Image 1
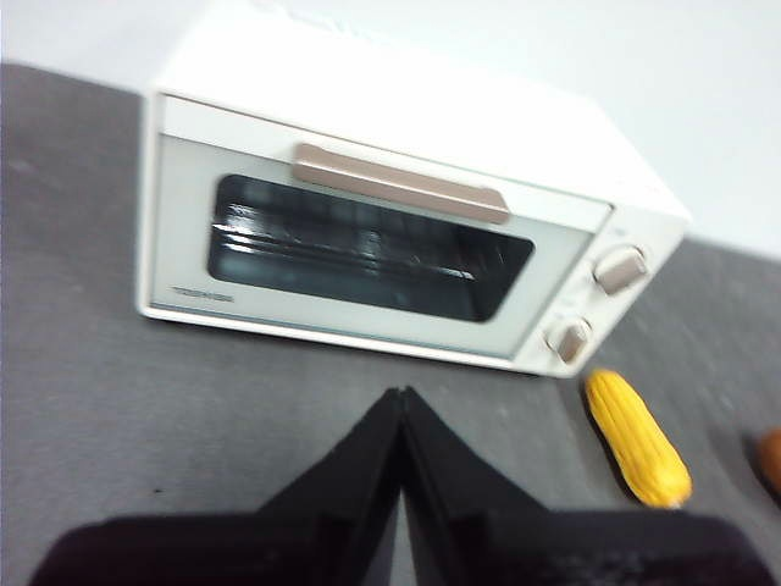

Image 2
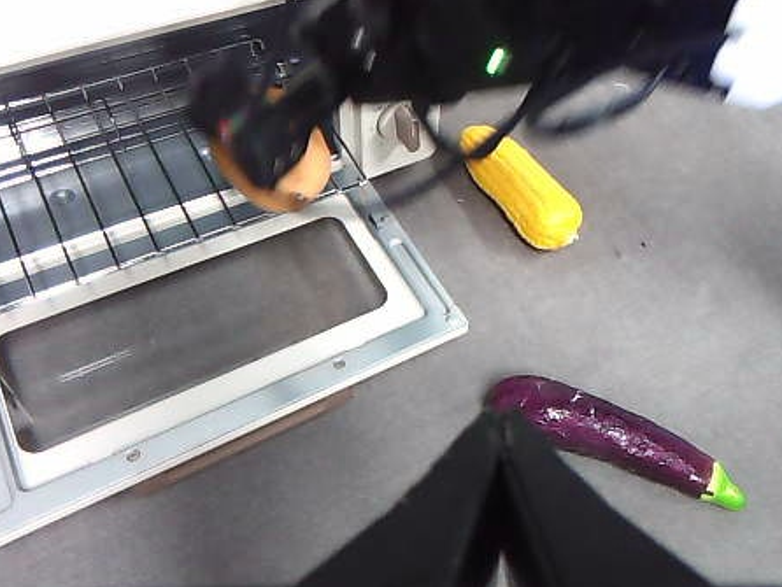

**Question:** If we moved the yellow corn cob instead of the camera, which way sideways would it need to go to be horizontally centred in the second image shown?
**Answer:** left

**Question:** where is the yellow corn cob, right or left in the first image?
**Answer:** right

